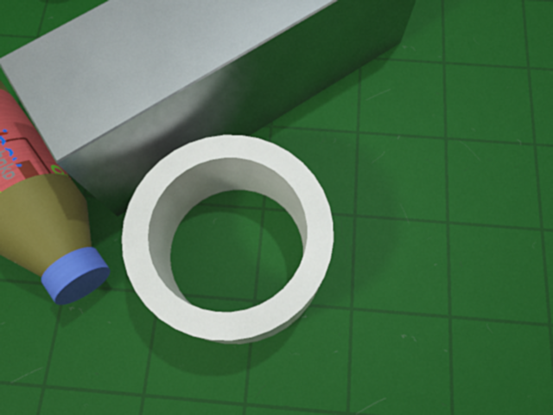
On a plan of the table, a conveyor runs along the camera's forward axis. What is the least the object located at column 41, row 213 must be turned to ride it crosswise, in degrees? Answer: 51°.
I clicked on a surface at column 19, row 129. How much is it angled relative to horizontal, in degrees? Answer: 55°.
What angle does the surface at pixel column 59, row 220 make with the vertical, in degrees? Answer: 48°.
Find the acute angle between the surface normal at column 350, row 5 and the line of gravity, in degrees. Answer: 90°.
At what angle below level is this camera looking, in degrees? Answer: 72°.
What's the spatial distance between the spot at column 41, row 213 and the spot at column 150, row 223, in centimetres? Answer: 5 cm.
